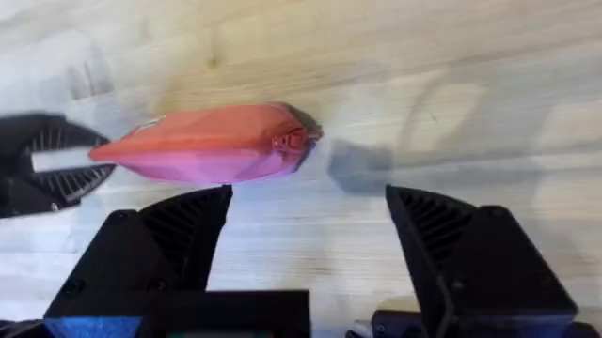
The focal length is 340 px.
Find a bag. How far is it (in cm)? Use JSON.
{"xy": [229, 145], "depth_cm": 30.2}
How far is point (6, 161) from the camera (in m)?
0.314
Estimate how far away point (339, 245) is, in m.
0.384
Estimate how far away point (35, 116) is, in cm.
33.5
